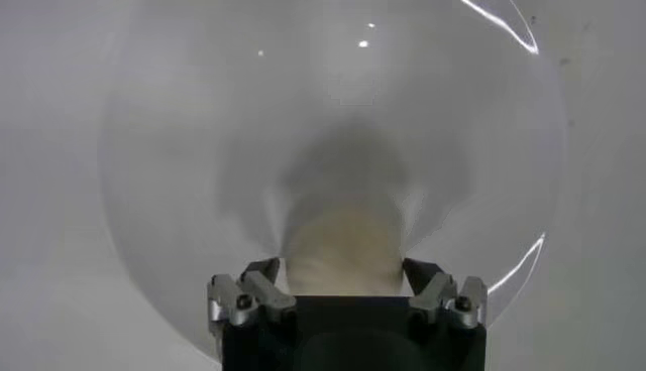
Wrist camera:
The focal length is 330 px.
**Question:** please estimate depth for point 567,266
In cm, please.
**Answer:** 25.8 cm

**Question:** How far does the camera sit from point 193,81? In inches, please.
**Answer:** 9.0 in

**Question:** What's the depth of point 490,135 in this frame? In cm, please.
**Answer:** 24.8 cm

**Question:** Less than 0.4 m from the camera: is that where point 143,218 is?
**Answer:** yes

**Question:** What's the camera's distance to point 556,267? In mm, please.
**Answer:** 257 mm

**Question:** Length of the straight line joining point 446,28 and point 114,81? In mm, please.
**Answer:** 243 mm

